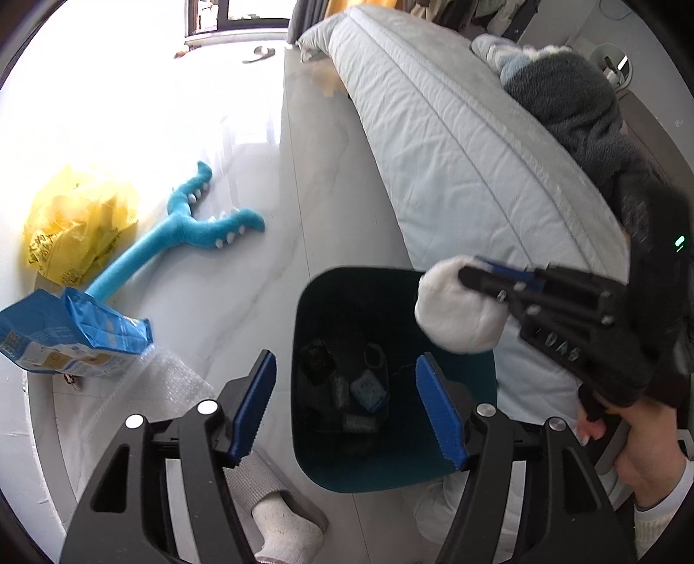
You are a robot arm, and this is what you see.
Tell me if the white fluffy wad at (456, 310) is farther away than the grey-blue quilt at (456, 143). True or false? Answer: False
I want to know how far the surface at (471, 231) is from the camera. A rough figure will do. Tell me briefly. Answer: The surface at (471, 231) sits about 280 mm away.
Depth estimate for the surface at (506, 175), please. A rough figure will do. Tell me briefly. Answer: 233 mm from the camera.
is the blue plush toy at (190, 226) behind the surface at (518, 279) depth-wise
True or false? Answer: True
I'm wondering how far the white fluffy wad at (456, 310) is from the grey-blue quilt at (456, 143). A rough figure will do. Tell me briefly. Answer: Looks like 240 mm.
